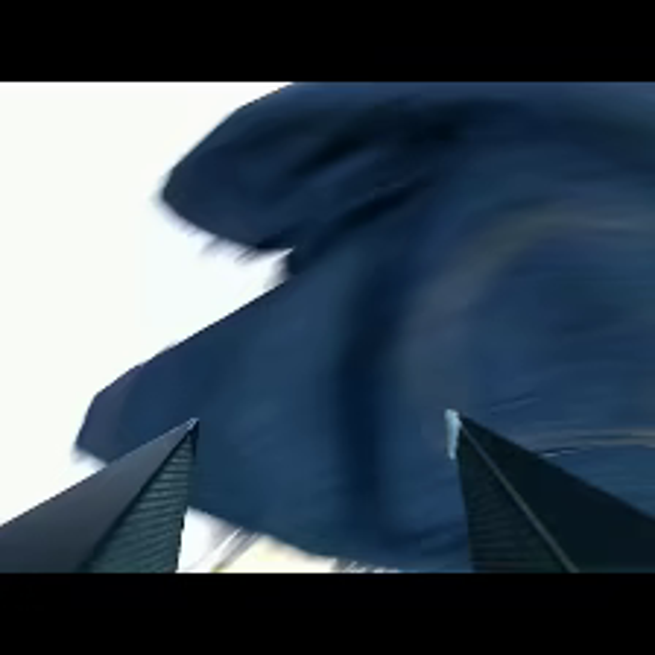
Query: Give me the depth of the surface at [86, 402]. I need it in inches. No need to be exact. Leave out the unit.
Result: 12
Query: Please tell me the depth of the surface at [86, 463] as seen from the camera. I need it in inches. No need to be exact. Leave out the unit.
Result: 12
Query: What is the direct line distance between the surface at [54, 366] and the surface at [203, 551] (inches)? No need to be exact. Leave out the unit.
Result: 4
